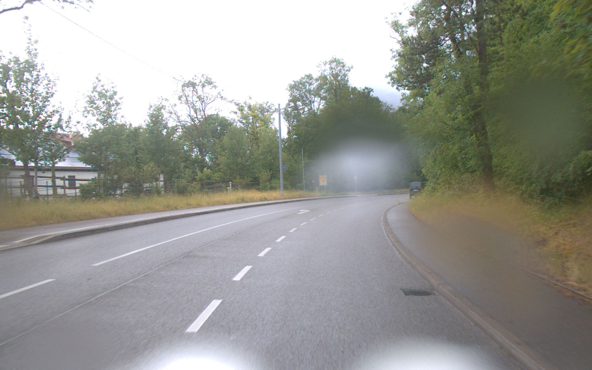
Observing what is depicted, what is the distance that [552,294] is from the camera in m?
6.51

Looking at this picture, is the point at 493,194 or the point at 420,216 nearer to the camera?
the point at 493,194

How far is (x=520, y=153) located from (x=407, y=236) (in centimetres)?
410

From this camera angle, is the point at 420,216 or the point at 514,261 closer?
the point at 514,261

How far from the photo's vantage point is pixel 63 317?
19.3 feet

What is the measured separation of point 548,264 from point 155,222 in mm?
15755

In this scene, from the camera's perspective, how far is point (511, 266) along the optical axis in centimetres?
830

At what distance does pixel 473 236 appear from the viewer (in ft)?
38.4

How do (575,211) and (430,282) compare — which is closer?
(430,282)

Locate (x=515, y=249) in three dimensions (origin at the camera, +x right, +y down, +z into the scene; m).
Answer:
(3.80, 1.06, 8.97)

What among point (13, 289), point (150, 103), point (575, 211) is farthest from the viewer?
point (150, 103)

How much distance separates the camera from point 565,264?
23.5 feet

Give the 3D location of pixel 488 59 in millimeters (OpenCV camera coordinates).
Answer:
(5928, -3675, 15997)

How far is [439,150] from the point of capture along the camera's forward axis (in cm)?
2113

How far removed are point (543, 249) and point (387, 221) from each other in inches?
485

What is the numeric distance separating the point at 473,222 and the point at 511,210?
3.12 feet

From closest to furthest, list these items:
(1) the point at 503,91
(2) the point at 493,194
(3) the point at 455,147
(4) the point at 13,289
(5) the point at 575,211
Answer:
(4) the point at 13,289 < (5) the point at 575,211 < (1) the point at 503,91 < (2) the point at 493,194 < (3) the point at 455,147

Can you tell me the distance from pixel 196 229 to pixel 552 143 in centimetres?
1082

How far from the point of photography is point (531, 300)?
6196 mm

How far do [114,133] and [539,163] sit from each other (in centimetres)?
2945

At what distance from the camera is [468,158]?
1920cm

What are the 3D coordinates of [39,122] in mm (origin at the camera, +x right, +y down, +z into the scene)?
(-13013, -3010, 26702)

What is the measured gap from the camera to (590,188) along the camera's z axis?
11746mm
